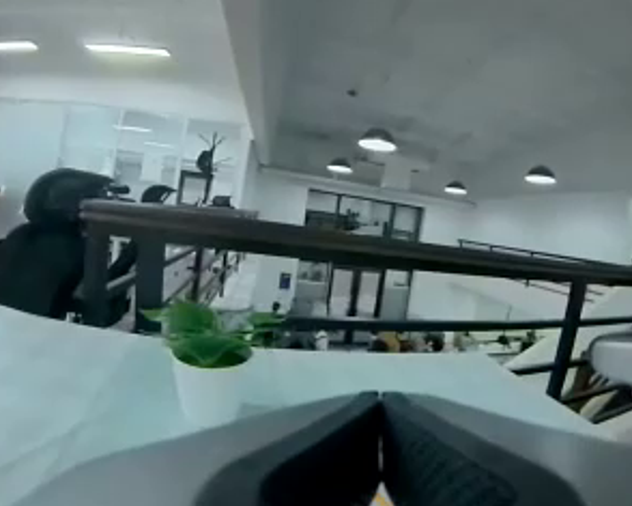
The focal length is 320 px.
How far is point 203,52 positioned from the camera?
13.945ft

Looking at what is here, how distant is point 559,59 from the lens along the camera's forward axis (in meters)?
2.72

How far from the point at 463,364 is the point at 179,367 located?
1.944 feet

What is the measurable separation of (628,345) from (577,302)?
1137mm

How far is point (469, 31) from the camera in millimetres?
2813

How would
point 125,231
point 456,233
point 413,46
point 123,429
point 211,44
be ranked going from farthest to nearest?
point 456,233
point 211,44
point 413,46
point 125,231
point 123,429

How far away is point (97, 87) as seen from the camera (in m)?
4.19

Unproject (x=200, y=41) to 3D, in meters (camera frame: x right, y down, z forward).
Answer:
(-1.751, -2.967, 4.131)

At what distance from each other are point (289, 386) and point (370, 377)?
0.532 ft

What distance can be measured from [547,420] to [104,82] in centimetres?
589.9

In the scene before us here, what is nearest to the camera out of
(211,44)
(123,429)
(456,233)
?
(123,429)

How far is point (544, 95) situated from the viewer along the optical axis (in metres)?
3.54

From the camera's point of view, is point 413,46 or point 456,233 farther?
point 456,233

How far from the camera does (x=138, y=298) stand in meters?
0.76

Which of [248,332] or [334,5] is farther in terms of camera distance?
[334,5]

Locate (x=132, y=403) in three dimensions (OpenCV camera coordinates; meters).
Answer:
(-0.266, 0.213, 0.428)

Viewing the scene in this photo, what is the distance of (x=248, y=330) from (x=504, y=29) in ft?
12.63

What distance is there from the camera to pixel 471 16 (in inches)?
101.01

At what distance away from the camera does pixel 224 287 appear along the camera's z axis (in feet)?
11.50

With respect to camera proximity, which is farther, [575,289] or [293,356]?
[575,289]

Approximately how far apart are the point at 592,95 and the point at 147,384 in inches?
208.06

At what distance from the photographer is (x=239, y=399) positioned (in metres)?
0.43

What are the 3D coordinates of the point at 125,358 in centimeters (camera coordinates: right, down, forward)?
(-34.5, 18.8, 55.1)
